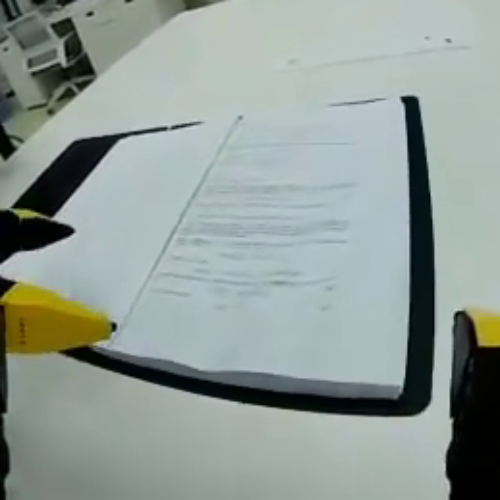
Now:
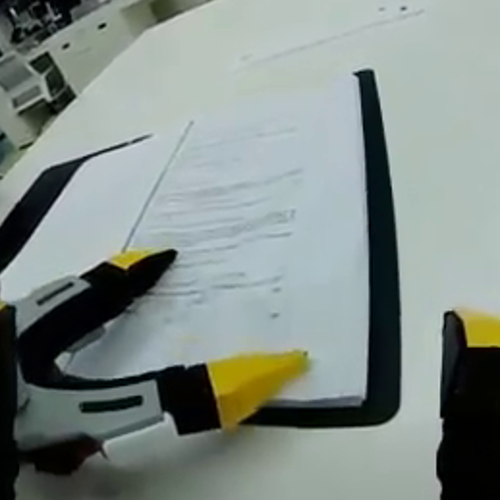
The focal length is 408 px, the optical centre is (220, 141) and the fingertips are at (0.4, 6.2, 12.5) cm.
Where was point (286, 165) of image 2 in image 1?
[337, 176]
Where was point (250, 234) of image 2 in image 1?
[304, 237]
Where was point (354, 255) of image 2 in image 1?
[399, 268]
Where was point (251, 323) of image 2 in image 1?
[304, 317]
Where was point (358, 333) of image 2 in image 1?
[399, 334]
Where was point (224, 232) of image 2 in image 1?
[276, 229]
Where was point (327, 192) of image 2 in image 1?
[376, 207]
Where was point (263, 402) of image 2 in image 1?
[309, 390]
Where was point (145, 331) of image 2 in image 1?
[198, 314]
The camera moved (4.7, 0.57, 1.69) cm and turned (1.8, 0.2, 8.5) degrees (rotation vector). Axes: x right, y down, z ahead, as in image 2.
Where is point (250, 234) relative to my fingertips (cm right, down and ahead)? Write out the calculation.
In image 1: (304, 237)
Lens distortion: small
Corrected for the turn = (304, 237) rotated by (-1.8, -0.2, -8.5) degrees = (317, 237)
Parallax in x = 317 − 250 = 67 px
Pixels from centre = 317 − 220 = 97 px
Depth = (focal length × move right − pixels from centre × move ahead) / parallax = (408 × 4.7 − 97 × 1.69) / 67 = (1917.6 − 163.93) / 67 = 1753.67 / 67 = 26.2 cm
Right of the camera = (x − centre x) × depth / focal length = (250 − 220) × 26.2 / 408 = 1.9 cm
Down from the camera = (y − centre y) × depth / focal length = (234 − 141) × 26.2 / 408 = 6.0 cm
From the fingertips = (right, down, depth) − fingertips = (1.9, 6.0, 26.2) − (0.4, 6.2, 12.5) = (1.5, -0.2, 13.7) cm
Would closing now pinch that exact spot? no
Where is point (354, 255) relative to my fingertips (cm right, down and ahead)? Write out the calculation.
In image 1: (399, 268)
Lens distortion: too large to triangulate
Depth by eye ≈ 20.5 cm
Right of the camera ≈ 7.2 cm
Down from the camera ≈ 6.2 cm
From the fingertips = (right, down, depth) − fingertips = (7.2, 6.2, 20.5) − (0.4, 6.2, 12.5) = (6.8, 0.0, 8.0) cm
Would closing now pinch that exact spot? no
